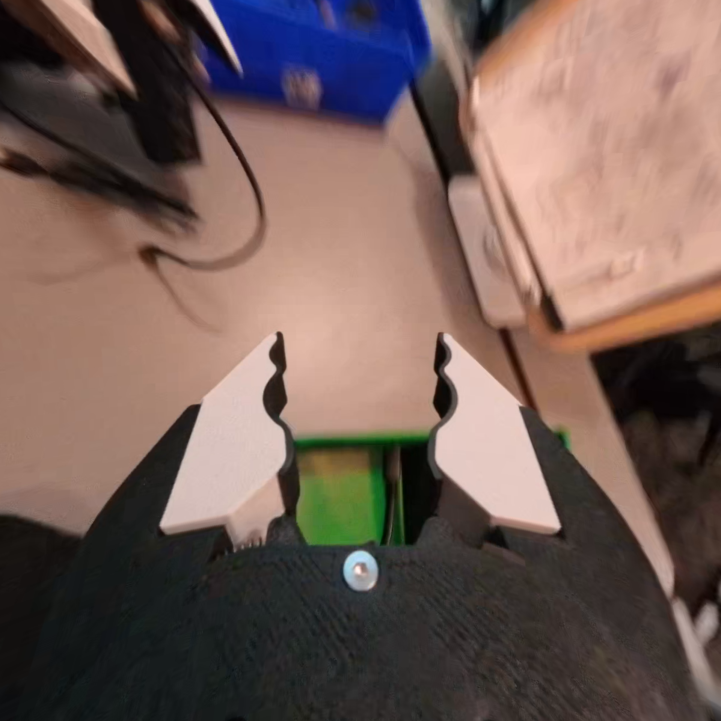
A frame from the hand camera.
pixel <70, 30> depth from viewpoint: 16.4 centimeters
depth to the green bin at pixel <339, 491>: 31.1 centimeters
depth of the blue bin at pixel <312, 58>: 33.4 centimeters
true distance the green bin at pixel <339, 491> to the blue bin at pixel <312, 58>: 47.0 centimeters
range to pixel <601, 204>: 30.0 centimeters
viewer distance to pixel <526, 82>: 32.3 centimeters
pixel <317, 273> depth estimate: 35.7 centimeters
